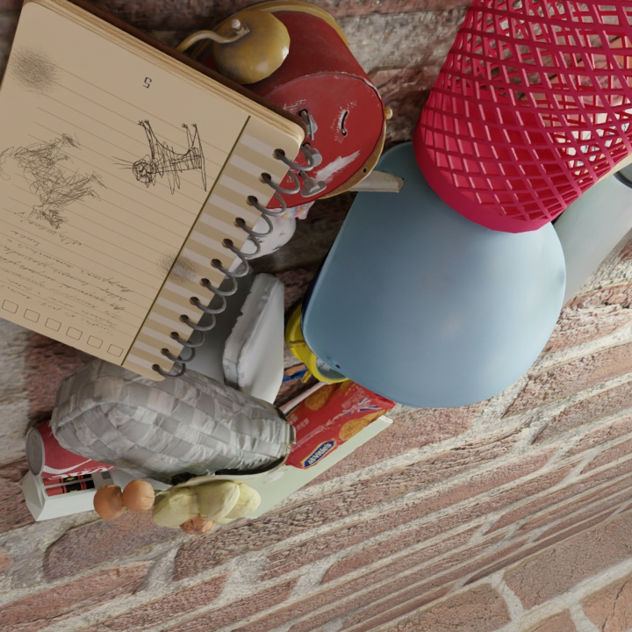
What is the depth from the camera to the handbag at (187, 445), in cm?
62.1
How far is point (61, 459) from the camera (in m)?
0.71
